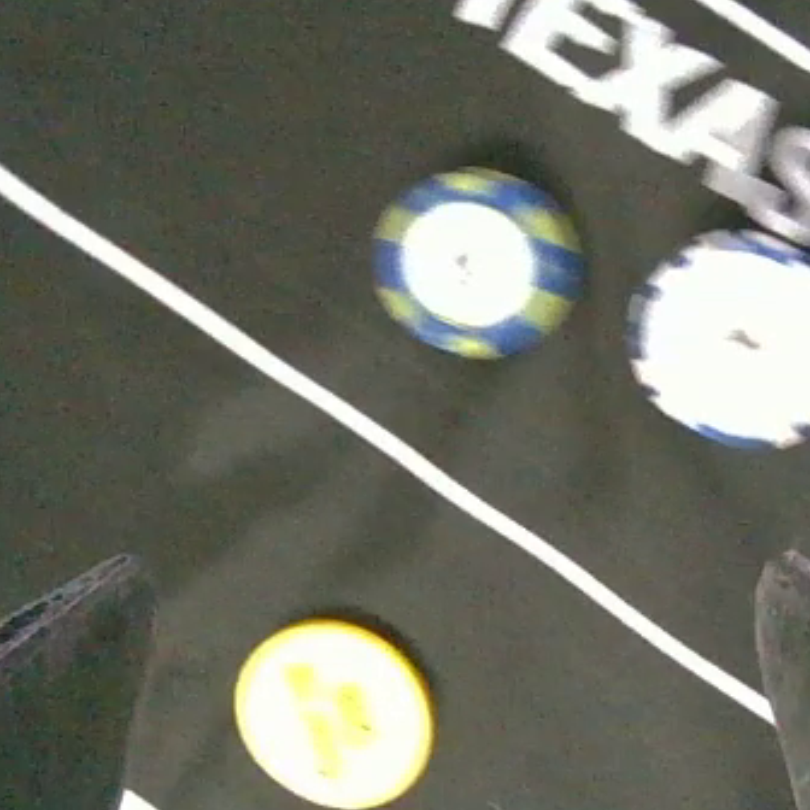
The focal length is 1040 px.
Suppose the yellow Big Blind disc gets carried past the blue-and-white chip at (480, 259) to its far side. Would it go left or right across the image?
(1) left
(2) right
2
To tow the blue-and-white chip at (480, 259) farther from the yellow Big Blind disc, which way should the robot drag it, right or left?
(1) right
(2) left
1
